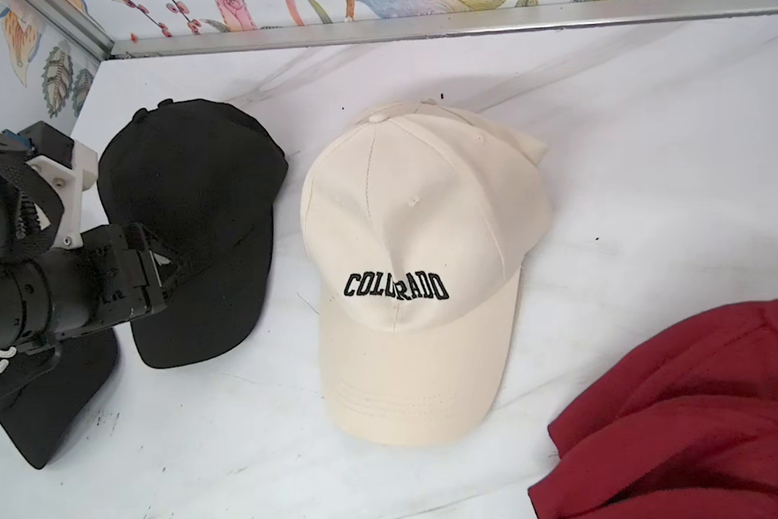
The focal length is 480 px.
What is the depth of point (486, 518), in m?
0.342
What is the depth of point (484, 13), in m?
0.485
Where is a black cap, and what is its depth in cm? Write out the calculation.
Location: (192, 165)
Edges: (175, 102), (233, 347)
Span in the image = sqrt((233 - 175)^2 + (347 - 102)^2) = 252 px
Actual span: about 23.4 cm
Depth = focal length * actual span / span in the image = 480 * 23.4 / 252 = 44.6 cm
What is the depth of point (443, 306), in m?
0.345
